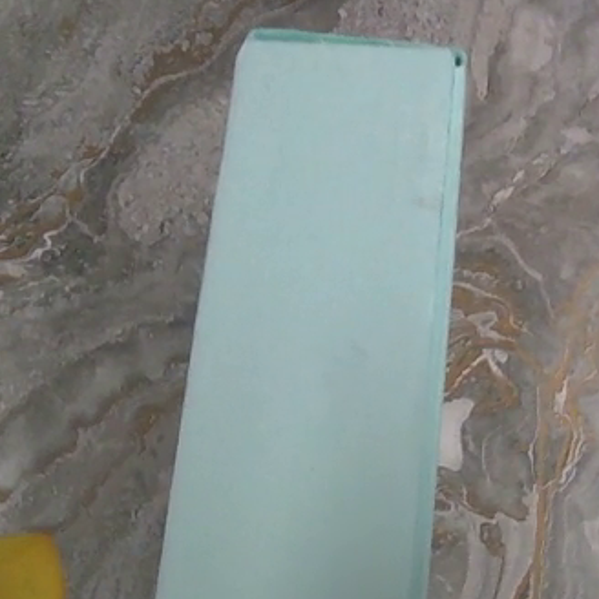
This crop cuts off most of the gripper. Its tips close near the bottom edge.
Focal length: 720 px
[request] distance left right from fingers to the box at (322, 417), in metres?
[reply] Left: 0.009 metres.
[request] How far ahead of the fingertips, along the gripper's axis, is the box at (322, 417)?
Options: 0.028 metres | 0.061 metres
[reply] 0.028 metres
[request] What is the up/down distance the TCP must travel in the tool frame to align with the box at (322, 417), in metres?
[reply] Up: 0.006 metres.
